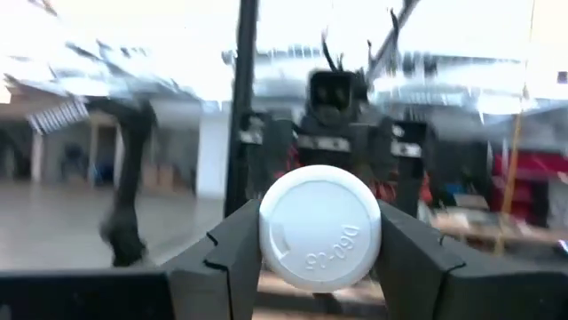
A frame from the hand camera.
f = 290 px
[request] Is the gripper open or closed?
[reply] Closed on a round white object
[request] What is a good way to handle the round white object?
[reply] Hold its sides firmly without crushing it
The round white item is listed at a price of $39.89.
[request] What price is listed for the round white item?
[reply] The listed price is $39.89.
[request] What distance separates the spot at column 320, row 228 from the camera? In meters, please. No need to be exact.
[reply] 0.1m.
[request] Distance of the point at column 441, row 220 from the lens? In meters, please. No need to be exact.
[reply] 2.2m.
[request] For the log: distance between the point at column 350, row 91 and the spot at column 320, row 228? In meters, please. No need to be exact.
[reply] 0.2m.
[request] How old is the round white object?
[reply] Can't tell from the photo
